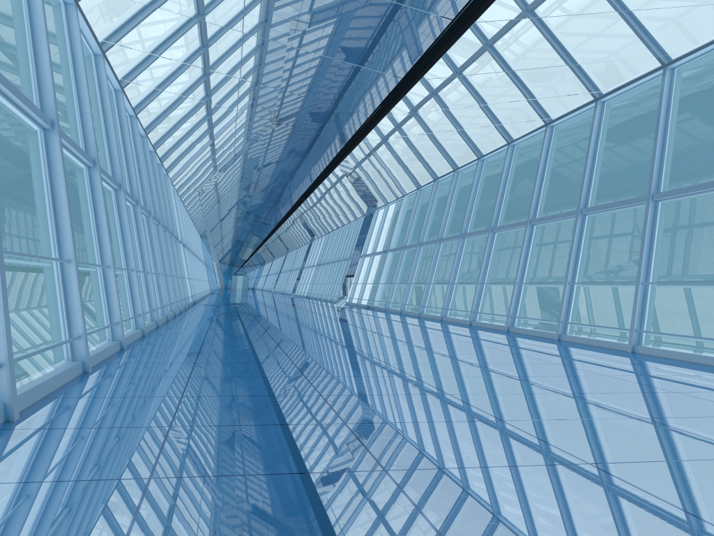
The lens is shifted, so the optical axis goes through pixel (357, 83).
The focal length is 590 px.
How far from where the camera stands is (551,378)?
5.60 meters

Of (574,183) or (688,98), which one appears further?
(688,98)

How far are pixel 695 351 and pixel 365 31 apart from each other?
42525mm

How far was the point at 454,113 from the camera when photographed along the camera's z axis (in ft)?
35.6

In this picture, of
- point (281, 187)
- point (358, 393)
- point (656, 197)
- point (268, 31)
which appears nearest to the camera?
point (358, 393)

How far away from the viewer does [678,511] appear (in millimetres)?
2232

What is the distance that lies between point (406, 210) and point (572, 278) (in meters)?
30.9

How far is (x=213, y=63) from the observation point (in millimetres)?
9413

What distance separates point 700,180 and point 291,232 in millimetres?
30603

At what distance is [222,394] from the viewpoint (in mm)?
4356

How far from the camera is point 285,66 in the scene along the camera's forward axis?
885cm

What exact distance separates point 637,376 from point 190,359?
15.2ft

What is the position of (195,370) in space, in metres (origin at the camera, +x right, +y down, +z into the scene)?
(-1.52, 2.69, 5.54)

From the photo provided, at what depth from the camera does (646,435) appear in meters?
3.42

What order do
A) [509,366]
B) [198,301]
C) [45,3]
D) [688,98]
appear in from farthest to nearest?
[688,98] → [45,3] → [198,301] → [509,366]

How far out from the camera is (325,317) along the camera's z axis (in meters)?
15.4

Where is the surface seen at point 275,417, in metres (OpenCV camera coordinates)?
(-0.51, 2.06, 3.64)

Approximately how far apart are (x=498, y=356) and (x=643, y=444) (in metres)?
4.36

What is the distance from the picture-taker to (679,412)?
415 cm

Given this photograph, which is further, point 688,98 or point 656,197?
point 688,98

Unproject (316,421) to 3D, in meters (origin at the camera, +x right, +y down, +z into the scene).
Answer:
(-0.25, 2.04, 3.56)

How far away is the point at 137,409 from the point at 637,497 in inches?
115

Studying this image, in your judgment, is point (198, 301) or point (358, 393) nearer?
point (358, 393)
